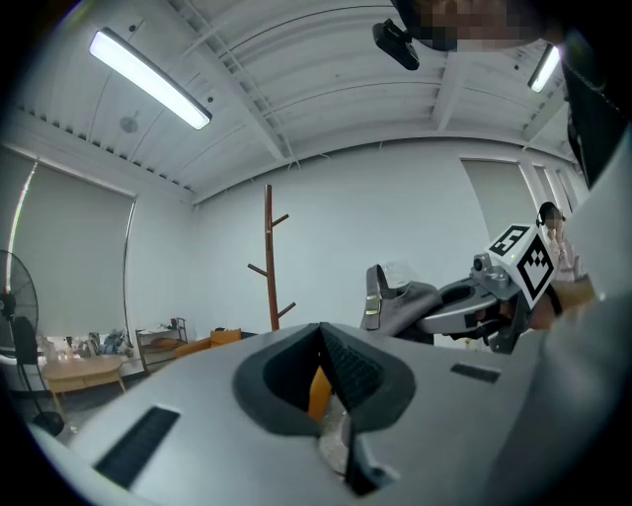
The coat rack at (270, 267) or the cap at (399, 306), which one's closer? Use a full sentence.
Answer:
For the cap at (399, 306) versus the coat rack at (270, 267), closer to the camera is the cap.
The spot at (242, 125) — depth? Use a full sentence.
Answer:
The image puts the spot at (242, 125) at a depth of 1.22 m.
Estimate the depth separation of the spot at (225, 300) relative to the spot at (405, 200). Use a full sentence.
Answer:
With the spot at (405, 200) set to zero depth, the spot at (225, 300) sits at 0.46 m.
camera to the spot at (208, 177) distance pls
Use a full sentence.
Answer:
The spot at (208, 177) has a depth from the camera of 1.92 m.
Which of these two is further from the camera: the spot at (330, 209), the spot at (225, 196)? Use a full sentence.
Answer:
Checking the spot at (330, 209) against the spot at (225, 196), the farther from the camera turns out to be the spot at (225, 196).
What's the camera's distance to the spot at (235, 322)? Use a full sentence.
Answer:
The spot at (235, 322) appears at a camera distance of 1.72 m.
